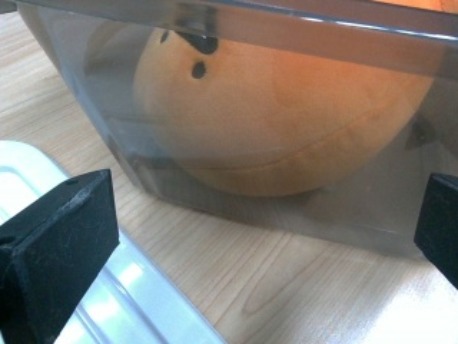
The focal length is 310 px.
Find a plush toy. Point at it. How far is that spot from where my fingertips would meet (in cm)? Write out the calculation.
Where the fingertips would meet: pixel (264, 192), depth ≈ 11.4 cm
Plush toy: pixel (269, 118), depth ≈ 10.6 cm
Forward = object depth - fingertip depth = 10.6 - 11.4 = -0.8 cm
Right of the fingertips ≈ 0.1 cm
Down from the fingertips ≈ -2.6 cm
Straight-line distance = √(forward² + right² + down²) = √((-0.8)² + 0.1² + (-2.6)²) = 2.7 cm
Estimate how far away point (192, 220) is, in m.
0.176
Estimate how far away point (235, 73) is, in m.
0.089
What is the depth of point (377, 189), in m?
0.106
